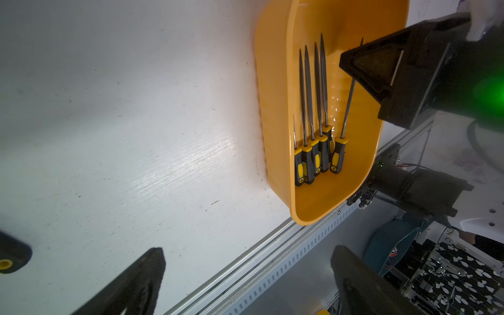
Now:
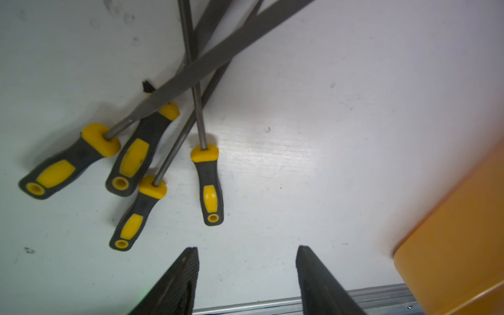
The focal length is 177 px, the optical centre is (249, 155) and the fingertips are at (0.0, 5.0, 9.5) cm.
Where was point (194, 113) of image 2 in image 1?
out of view
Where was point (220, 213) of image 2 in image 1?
[14, 256]
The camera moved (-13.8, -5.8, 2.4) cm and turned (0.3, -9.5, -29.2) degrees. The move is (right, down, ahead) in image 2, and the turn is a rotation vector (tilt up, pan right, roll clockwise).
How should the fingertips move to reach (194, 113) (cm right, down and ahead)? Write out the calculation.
Match in image 1: out of view, so can't triangulate
Depth by eye: about 10.0 cm
Right of the camera: about -3.1 cm
Down from the camera: about -2.2 cm
Offset = (right, down, depth) - fingertips = (-3.1, -2.2, 10.0) - (0.0, 5.0, 9.5) = (-3.1, -7.2, 0.5) cm
Between the fingers? no
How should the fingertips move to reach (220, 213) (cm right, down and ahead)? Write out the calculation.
Match in image 1: (14, 256)
Lens distortion: small
With the camera's turn undone = (14, 256) rotated by (-0.3, 9.5, 29.2) degrees = (66, 141)
Parallax in x = 66 - 220 = -154 px
Pixels from centre = 66 - 249 = -183 px
Depth = (focal length * move right - pixels from centre * move ahead) / parallax = (177 * (-13.8) - (-183) * 2.4) / (-154) = (-2442.6 - (-439.2)) / (-154) = -2003.4 / (-154) = 13.0 cm
Right of the camera: about -2.2 cm
Down from the camera: about 4.0 cm
Offset = (right, down, depth) - fingertips = (-2.2, 4.0, 13.0) - (0.0, 5.0, 9.5) = (-2.2, -1.0, 3.5) cm
Between the fingers? no
